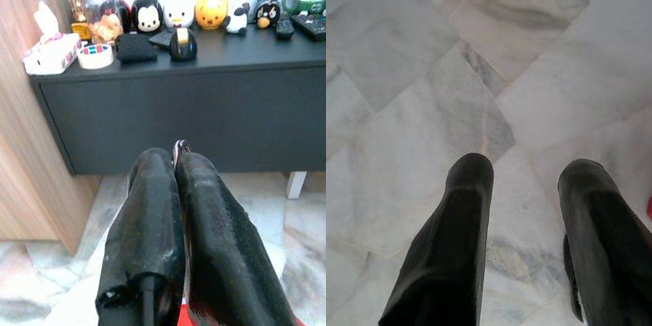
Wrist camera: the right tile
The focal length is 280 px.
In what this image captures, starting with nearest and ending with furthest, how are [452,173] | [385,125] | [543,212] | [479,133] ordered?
1. [452,173]
2. [543,212]
3. [479,133]
4. [385,125]

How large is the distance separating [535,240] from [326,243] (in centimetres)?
55.3

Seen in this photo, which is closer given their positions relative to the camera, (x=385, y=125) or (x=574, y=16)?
(x=574, y=16)

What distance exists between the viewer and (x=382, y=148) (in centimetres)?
75.7

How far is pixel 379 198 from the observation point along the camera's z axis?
739 millimetres

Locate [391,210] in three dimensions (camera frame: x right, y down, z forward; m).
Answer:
(-0.250, 0.122, 0.725)

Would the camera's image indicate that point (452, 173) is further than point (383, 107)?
No

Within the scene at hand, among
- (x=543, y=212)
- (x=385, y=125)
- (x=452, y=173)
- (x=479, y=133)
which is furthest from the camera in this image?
(x=385, y=125)

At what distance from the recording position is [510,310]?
2.041ft

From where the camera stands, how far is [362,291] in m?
0.714

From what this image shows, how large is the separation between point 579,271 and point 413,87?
2.490 ft

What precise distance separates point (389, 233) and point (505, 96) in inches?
18.00

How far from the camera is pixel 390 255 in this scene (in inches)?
27.88

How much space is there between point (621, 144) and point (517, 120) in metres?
0.251

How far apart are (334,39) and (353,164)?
0.409 metres

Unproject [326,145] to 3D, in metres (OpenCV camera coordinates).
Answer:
(-0.459, -0.049, 0.806)

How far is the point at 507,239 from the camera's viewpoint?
0.644 metres

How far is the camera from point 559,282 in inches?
23.90

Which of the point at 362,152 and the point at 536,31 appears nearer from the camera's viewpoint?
the point at 536,31

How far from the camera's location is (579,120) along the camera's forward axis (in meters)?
0.645

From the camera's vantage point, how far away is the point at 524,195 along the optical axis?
650 mm

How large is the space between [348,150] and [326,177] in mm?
95

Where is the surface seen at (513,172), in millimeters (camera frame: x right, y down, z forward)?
(58, 22, 664)
